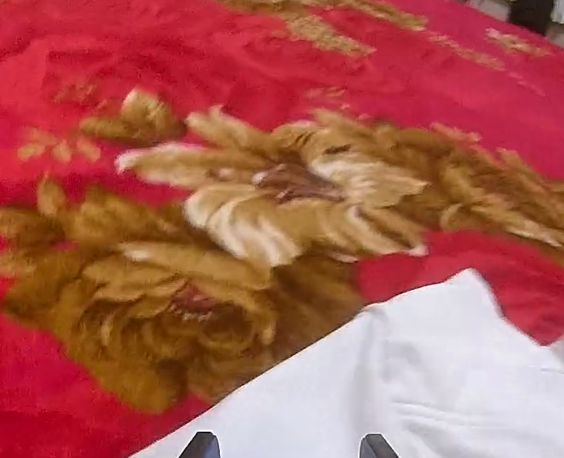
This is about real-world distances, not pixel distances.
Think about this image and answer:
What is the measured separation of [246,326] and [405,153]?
0.813ft

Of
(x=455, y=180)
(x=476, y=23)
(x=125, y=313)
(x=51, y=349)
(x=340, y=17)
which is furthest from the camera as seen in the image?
(x=476, y=23)

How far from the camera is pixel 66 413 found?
0.181 meters

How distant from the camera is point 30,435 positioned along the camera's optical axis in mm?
168

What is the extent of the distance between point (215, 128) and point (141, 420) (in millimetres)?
242

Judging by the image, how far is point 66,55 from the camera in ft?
1.432

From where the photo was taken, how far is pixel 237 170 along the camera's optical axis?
1.134 ft

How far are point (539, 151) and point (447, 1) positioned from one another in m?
0.841

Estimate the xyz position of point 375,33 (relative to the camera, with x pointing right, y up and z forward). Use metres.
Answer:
(0.132, 0.285, 0.745)

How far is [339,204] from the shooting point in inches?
13.58

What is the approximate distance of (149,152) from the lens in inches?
13.29

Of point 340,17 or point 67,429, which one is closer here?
point 67,429

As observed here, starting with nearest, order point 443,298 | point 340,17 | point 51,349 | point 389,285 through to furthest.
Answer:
point 51,349 < point 443,298 < point 389,285 < point 340,17

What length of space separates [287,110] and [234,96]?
0.045 m

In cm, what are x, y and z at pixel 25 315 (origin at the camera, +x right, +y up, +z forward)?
(-10.9, -3.4, 21.1)

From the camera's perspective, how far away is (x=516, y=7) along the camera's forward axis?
169.8 cm

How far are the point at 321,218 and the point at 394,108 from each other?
0.233m

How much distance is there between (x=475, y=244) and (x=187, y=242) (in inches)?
7.59

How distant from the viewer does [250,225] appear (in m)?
0.304

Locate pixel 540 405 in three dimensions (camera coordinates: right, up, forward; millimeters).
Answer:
(115, -74, 212)

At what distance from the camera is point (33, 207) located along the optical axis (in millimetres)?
267

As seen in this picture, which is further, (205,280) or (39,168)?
(39,168)

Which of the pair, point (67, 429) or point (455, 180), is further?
point (455, 180)
